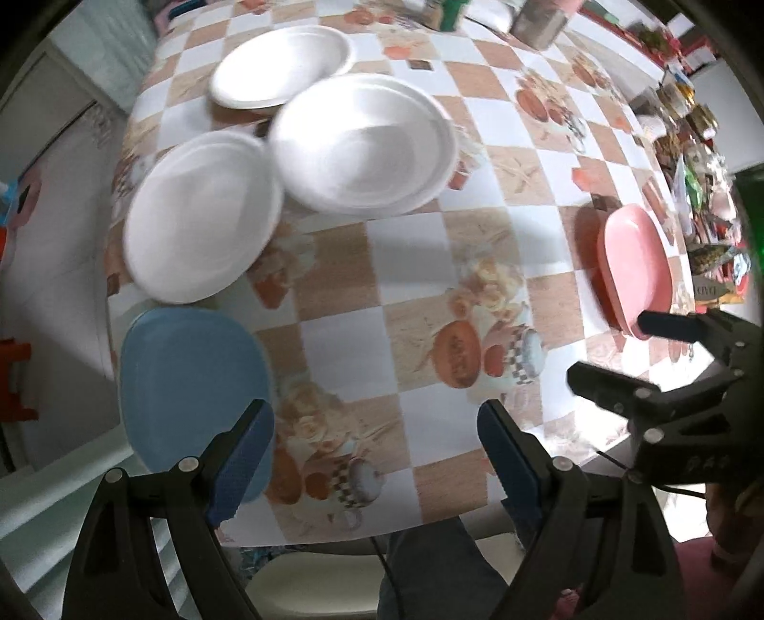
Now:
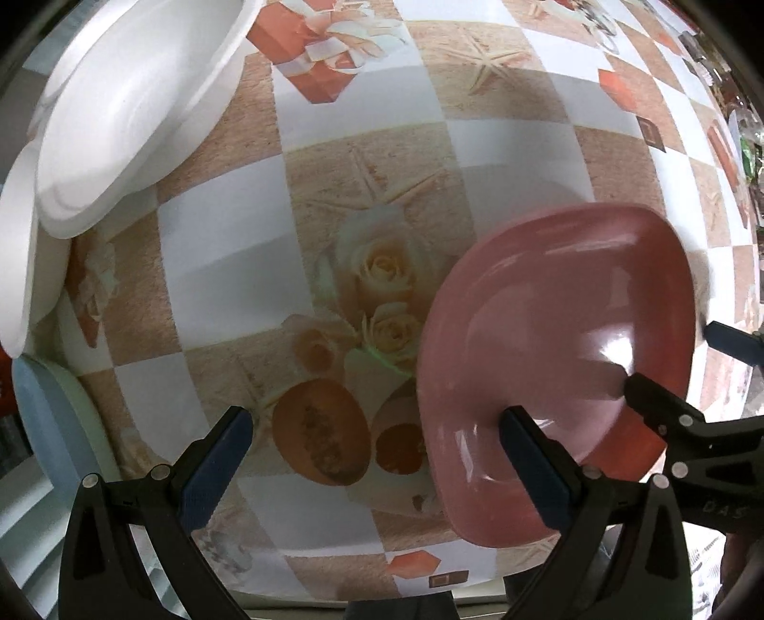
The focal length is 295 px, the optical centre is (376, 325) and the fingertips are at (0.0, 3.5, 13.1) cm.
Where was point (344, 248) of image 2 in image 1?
[471, 260]
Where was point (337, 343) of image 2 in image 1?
[469, 302]
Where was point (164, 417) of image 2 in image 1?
[348, 353]
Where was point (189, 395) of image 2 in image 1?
[378, 334]
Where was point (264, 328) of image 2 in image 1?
[435, 293]
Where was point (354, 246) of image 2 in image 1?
[475, 259]
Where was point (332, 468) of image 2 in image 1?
[461, 374]
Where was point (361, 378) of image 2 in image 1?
[478, 320]
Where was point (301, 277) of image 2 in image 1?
[452, 269]
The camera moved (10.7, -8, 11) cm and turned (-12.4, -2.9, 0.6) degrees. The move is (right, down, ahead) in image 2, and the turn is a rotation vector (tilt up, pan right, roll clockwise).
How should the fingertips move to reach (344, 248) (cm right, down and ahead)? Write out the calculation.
Match in image 1: (471, 260)
Lens distortion: too large to triangulate
Estimated depth ≈ 11.2 cm
Right of the camera = (x - centre x) × depth / focal length = (344 - 376) × 11.2 / 295 = -1.2 cm
Down from the camera = (y - centre y) × depth / focal length = (248 - 325) × 11.2 / 295 = -2.9 cm
From the fingertips = (right, down, depth) - fingertips = (-1.2, -2.9, 11.2) - (0.0, 3.5, 13.1) = (-1.2, -6.4, -1.9) cm
Between the fingers? no
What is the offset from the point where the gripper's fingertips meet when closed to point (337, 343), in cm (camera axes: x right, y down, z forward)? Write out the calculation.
Match in image 1: (469, 302)
Lens distortion: small
Corrected for the turn = (469, 302) rotated by (12.4, 2.9, -0.6) degrees = (490, 233)
Disparity in x = 490 - 337 = 153 px
Pixels from centre = 490 - 376 = 114 px
Depth = (focal length × move right - pixels from centre × move ahead) / disparity = (295 × 10.7 - 114 × 11) / 153 = (3156.5 - 1254) / 153 = 1902.5 / 153 = 12.4 cm
Right of the camera = (x - centre x) × depth / focal length = (337 - 376) × 12.4 / 295 = -1.6 cm
Down from the camera = (y - centre y) × depth / focal length = (343 - 325) × 12.4 / 295 = 0.8 cm
From the fingertips = (right, down, depth) - fingertips = (-1.6, 0.8, 12.4) - (0.0, 3.5, 13.1) = (-1.6, -2.7, -0.7) cm
Between the fingers? no
